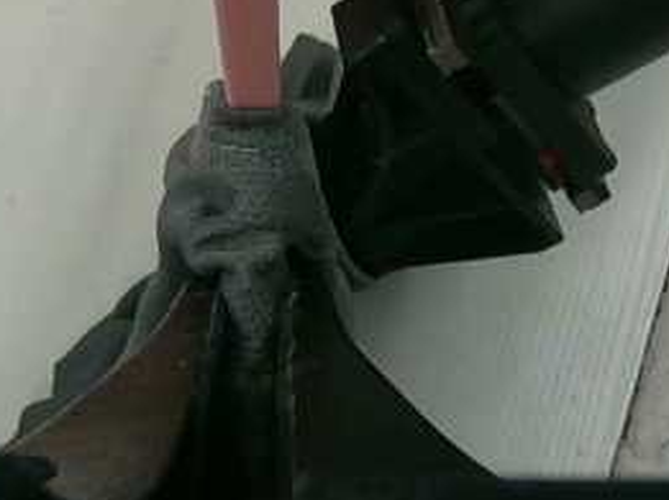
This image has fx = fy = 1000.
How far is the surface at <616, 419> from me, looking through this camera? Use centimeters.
About 46.2 centimeters.
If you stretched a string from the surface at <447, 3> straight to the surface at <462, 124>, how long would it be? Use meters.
About 0.033 meters.
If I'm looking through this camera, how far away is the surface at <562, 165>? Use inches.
About 10.5 inches.
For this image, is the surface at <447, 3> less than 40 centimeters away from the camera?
Yes.
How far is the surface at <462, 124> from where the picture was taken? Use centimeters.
About 24.6 centimeters.
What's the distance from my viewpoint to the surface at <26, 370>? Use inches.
About 18.7 inches.
